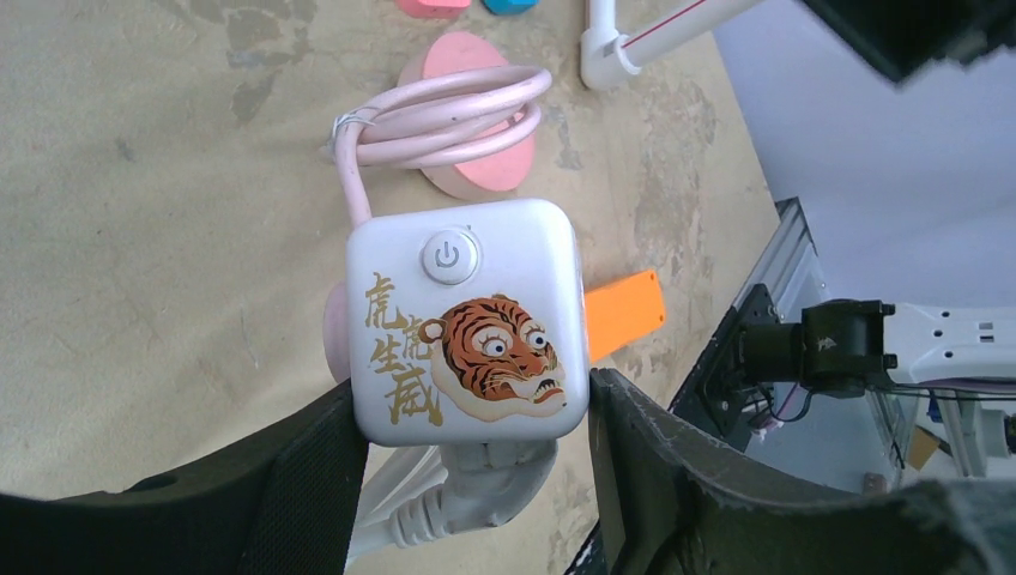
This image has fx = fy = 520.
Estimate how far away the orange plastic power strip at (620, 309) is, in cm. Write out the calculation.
True size ≈ 4.9 cm
Edge pixels: (611, 283), (632, 340)
Size in the image = sqrt((632 - 611)^2 + (340 - 283)^2) = 61 px
Distance from the camera = focal length * true size / size in the image = 520 * 4.9 / 61 = 41.8 cm
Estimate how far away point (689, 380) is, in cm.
51.2
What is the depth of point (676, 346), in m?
0.507
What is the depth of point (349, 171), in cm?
17.6
